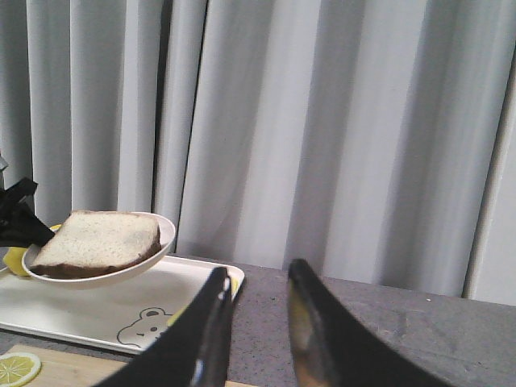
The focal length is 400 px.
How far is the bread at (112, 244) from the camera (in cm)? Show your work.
Real span ≈ 14.7 cm
Edge pixels: (47, 244), (159, 244)
Span in pixels = 159 − 47 = 112 px
Distance from the camera = focal length × real span ÷ span in pixels = 400 × 14.7 ÷ 112 = 52.5 cm
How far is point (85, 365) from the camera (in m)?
0.44
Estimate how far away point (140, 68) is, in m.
0.72
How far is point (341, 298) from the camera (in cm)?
67.3
